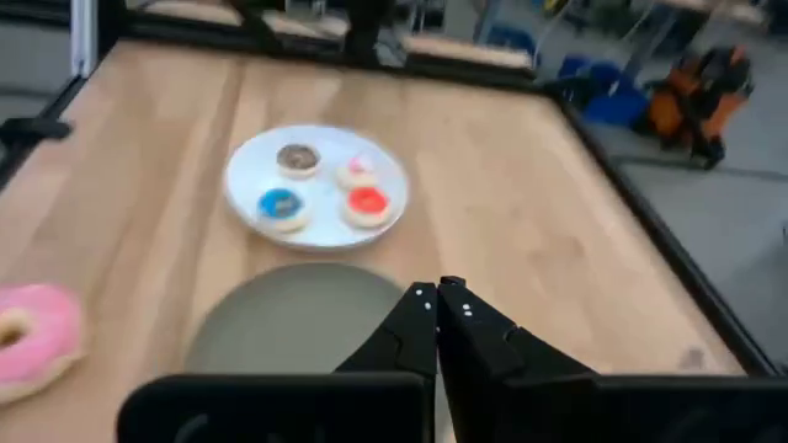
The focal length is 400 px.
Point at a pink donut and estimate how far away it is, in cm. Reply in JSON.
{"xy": [42, 337], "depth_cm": 26.3}
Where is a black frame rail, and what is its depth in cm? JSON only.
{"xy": [124, 23], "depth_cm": 57.1}
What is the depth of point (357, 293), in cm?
35.5
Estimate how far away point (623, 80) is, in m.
2.479
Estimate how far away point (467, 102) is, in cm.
65.4
